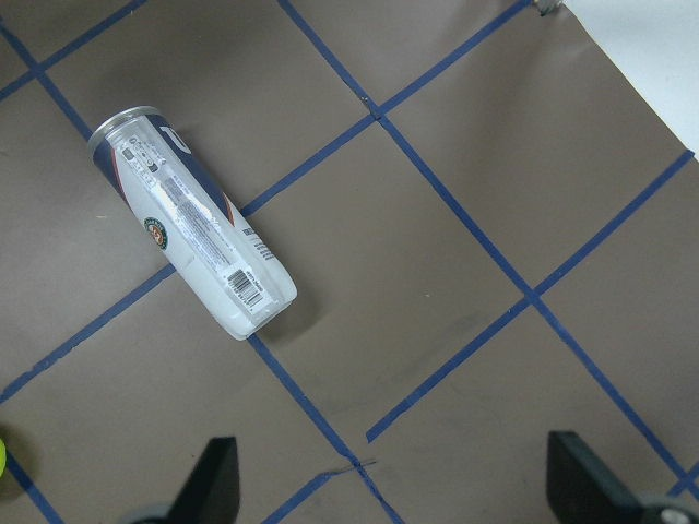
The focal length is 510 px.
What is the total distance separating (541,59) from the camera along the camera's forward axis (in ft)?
1.77

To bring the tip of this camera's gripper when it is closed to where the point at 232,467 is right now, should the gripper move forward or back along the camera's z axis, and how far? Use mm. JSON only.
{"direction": "back", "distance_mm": 21}

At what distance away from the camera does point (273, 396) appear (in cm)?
48.2

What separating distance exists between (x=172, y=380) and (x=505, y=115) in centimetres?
42.6

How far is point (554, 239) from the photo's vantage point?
0.52m

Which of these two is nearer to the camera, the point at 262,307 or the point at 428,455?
the point at 262,307

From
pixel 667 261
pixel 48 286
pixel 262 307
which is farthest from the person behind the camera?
pixel 667 261

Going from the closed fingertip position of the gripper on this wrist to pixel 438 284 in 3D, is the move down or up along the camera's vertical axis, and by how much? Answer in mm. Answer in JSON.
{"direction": "up", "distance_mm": 37}

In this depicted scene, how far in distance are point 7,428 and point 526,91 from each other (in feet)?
1.99

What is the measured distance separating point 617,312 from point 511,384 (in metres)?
0.13

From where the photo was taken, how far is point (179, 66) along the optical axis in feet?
1.68

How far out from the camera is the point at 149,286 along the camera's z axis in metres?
0.48

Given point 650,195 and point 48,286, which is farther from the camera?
point 650,195

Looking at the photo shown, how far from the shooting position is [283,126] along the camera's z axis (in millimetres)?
512

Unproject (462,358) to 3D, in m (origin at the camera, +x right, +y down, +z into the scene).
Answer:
(0.110, 0.093, 0.498)

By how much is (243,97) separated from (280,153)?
0.07m

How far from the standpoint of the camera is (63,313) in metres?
0.48

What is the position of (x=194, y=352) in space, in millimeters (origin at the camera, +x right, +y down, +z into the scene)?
(-148, 84, 482)

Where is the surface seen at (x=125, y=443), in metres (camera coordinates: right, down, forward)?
(-0.209, 0.167, 0.468)

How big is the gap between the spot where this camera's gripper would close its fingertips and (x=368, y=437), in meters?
0.34

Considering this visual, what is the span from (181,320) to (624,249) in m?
0.45

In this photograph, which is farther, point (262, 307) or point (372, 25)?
point (372, 25)

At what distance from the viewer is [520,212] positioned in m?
0.52

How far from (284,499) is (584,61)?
21.33 inches

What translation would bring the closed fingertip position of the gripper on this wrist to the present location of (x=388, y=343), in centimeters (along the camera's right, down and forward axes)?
(2.4, 2.0, 33.4)

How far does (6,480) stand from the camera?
457mm

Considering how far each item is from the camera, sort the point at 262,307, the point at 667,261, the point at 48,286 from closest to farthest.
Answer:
the point at 262,307 < the point at 48,286 < the point at 667,261
